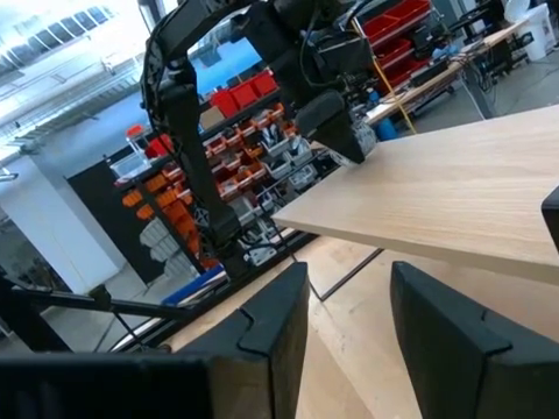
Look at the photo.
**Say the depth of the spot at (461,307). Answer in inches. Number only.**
2.8

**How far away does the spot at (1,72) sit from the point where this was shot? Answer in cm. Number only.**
368.3

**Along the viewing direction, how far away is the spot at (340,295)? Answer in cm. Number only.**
52.7

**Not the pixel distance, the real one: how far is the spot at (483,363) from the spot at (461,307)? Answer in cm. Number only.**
1.7

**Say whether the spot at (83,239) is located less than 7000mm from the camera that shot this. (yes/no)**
yes

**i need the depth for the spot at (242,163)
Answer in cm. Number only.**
258.7

